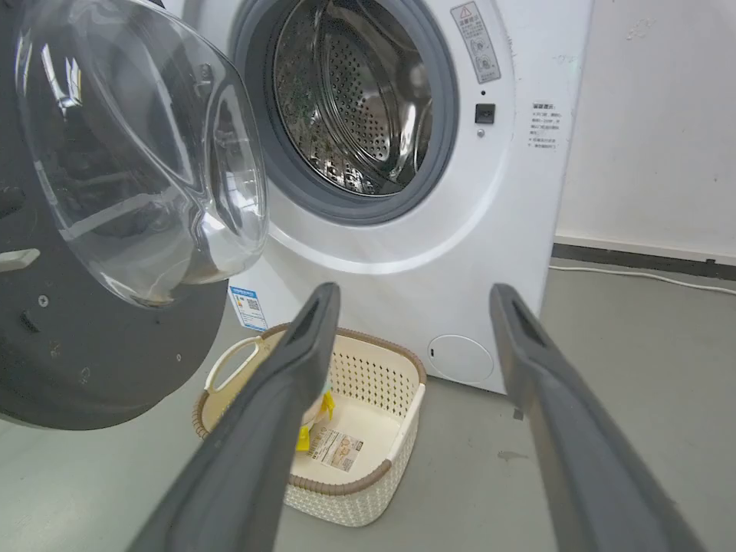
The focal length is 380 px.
Q: Estimate how far from the lens pixel [490, 263] is. Report lengths in millimeters. Digits only.
A: 499
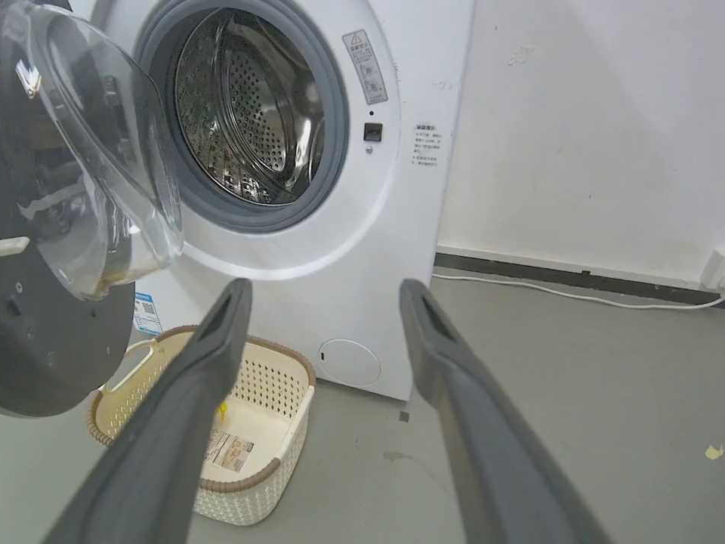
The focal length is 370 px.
Q: Estimate how far from the lens pixel [31, 101] is. Report lengths in millimeters. Digits only.
A: 233
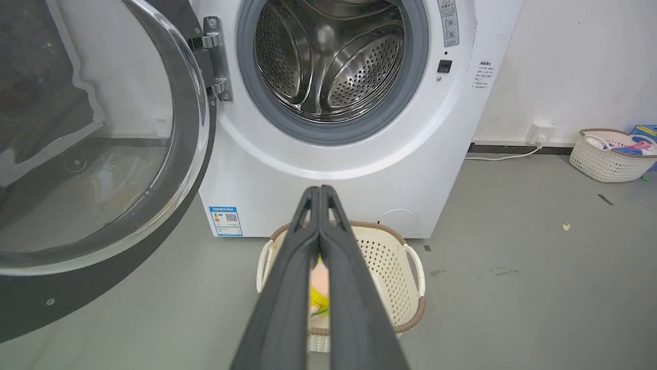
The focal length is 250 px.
Q: Estimate how far from the lens pixel [561, 229] is. Report lengths in millimeters. Digits only.
A: 776
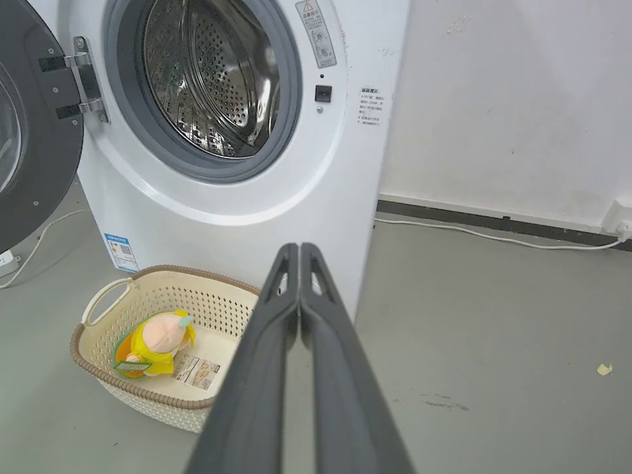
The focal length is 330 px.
Q: Estimate how far from the lens pixel [15, 64] is. Report lengths in millimeters. Digits only.
A: 413
